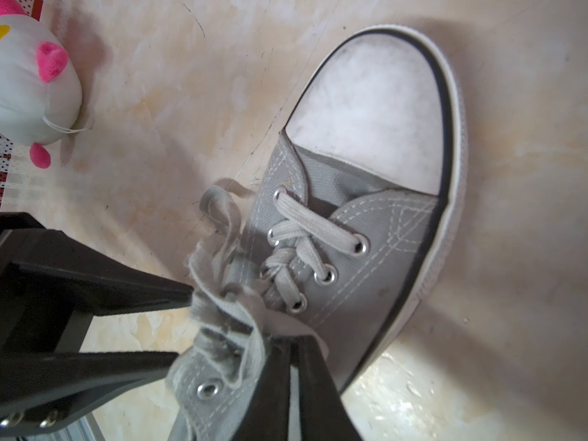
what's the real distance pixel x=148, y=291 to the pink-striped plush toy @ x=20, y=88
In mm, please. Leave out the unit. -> 270
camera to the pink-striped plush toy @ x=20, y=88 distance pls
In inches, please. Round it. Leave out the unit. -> 9
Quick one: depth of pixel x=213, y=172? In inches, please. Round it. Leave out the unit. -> 7
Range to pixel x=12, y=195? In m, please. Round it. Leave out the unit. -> 0.42
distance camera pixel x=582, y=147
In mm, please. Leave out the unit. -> 94
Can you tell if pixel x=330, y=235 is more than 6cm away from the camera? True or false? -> True.
